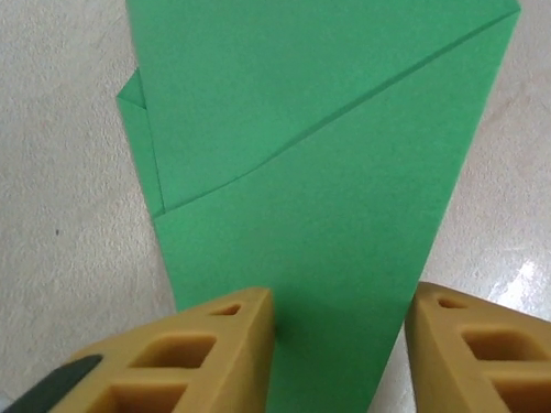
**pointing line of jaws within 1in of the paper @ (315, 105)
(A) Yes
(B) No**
B

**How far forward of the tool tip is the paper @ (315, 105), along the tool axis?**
0.017m

